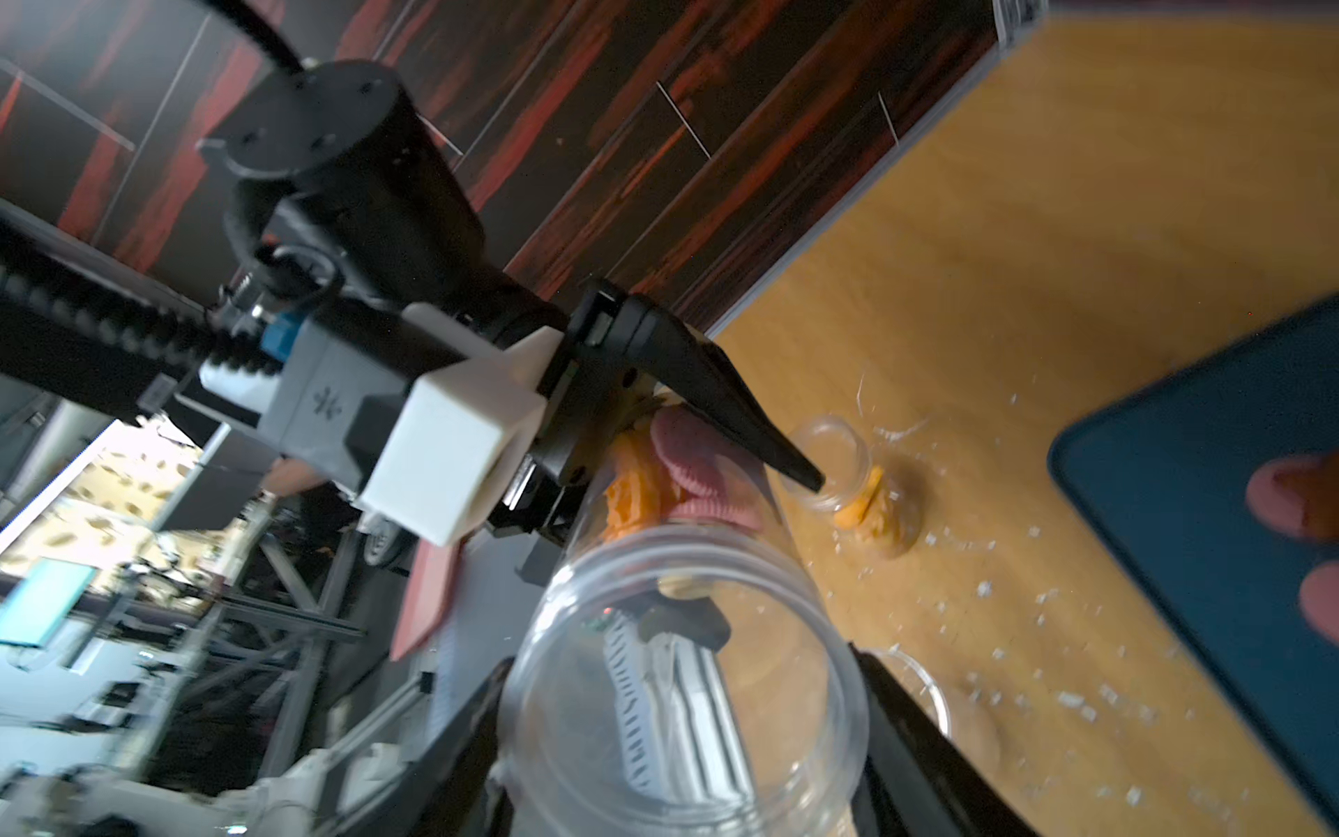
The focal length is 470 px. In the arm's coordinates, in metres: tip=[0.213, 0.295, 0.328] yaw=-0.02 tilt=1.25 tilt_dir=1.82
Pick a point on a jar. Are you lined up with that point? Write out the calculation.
Jar: at (687, 695)
Going straight down, the gripper lands at: (681, 682)
Gap right in the image ≈ 0.008 m
Gap up in the image ≈ -0.004 m
Image right, in the arm's axes = (cos(yaw), sin(yaw)) = (cos(-0.02), sin(-0.02)) = (1.000, -0.020)
Image up, in the arm's axes = (-sin(yaw), cos(yaw)) = (0.020, 1.000)
Move = gap right * image right + gap up * image up = 0.008 * (1.000, -0.020) + (-0.004) * (0.020, 1.000) = (0.008, -0.004) m
Goal = tip + move = (0.213, 0.295) + (0.008, -0.004) = (0.221, 0.291) m
Distance to move = sqrt(0.008^2 + (-0.004)^2) = 0.009 m
Lined up (within 0.02 m)? 0.009 < 0.02, so yes
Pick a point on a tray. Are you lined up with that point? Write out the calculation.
Tray: at (1174, 494)
Going straight down, the gripper lands at: (681, 682)
Gap right in the image ≈ 0.153 m
Gap up in the image ≈ 0.136 m
Image right, in the arm's axes = (cos(yaw), sin(yaw)) = (cos(-0.02), sin(-0.02)) = (1.000, -0.020)
Image up, in the arm's axes = (-sin(yaw), cos(yaw)) = (0.020, 1.000)
Move = gap right * image right + gap up * image up = 0.153 * (1.000, -0.020) + 0.136 * (0.020, 1.000) = (0.156, 0.133) m
Goal = tip + move = (0.213, 0.295) + (0.156, 0.133) = (0.369, 0.428) m
Distance to move = sqrt(0.156^2 + 0.133^2) = 0.205 m
Lined up (within 0.02 m)? 0.205 >= 0.02, so no
